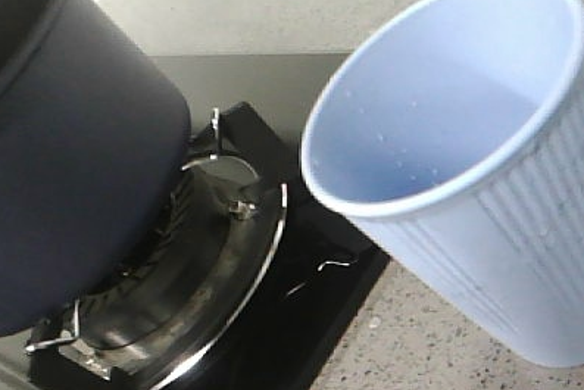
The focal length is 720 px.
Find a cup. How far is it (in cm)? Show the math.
Pixel: (461, 136)
Endpoints: (421, 0), (509, 347)
Apparent size = √((509 − 421)² + (347 − 0)²) = 358 px
Actual size ≈ 11.0 cm
Depth = focal length × actual size ÷ apparent size = 720 × 11.0 ÷ 358 = 22.1 cm
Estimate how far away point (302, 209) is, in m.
0.37
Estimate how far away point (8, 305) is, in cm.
30.2
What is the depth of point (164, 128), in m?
0.32
